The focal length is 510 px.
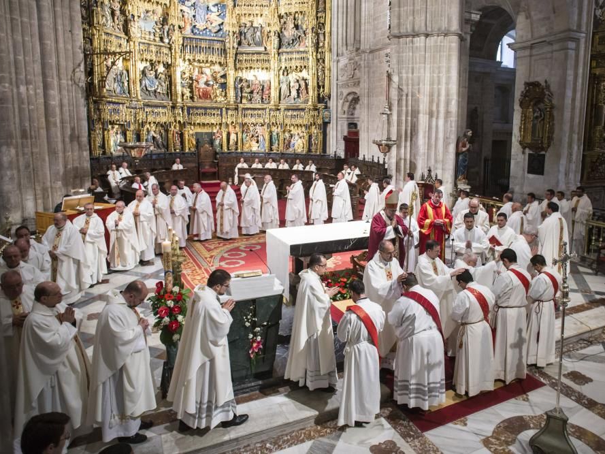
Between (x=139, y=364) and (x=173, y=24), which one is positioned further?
(x=173, y=24)

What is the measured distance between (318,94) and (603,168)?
512 inches

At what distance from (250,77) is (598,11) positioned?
15.3 m

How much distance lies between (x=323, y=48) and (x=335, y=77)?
1779 millimetres

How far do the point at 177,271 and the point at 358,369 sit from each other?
7.84ft

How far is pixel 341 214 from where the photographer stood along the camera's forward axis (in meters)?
15.5

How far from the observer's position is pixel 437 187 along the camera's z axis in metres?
12.5

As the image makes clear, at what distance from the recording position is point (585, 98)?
50.2ft

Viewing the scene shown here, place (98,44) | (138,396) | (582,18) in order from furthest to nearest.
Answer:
1. (98,44)
2. (582,18)
3. (138,396)

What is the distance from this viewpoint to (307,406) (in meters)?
5.84

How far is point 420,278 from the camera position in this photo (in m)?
6.81

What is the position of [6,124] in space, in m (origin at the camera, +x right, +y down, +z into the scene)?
(-6.12, -2.12, 10.39)

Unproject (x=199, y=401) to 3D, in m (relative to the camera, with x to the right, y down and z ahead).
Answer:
(-1.05, 1.77, 5.11)

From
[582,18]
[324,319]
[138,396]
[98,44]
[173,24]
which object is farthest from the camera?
[173,24]

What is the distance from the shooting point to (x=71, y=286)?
29.5 feet

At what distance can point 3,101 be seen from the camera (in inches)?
403

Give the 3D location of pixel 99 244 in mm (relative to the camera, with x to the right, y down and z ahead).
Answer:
(-4014, 335, 9939)

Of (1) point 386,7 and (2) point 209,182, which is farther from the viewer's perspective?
(2) point 209,182

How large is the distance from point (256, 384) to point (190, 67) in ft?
68.8

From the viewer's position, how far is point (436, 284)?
678 cm

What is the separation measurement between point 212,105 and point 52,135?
12645 millimetres

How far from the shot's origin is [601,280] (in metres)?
10.8

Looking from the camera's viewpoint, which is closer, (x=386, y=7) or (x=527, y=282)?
(x=527, y=282)
